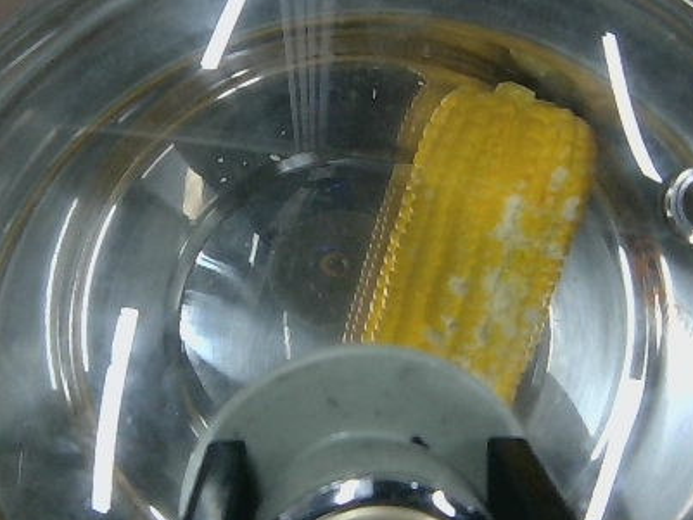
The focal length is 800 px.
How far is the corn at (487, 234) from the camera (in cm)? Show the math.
Actual size: about 5.2 cm
Edges: (388, 201), (562, 259)
Apparent size = sqrt((562 - 388)^2 + (259 - 201)^2) = 183 px
Depth = focal length * actual size / apparent size = 800 * 5.2 / 183 = 22.7 cm
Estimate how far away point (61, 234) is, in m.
0.212
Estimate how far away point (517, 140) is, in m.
0.221
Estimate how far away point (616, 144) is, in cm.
21.2
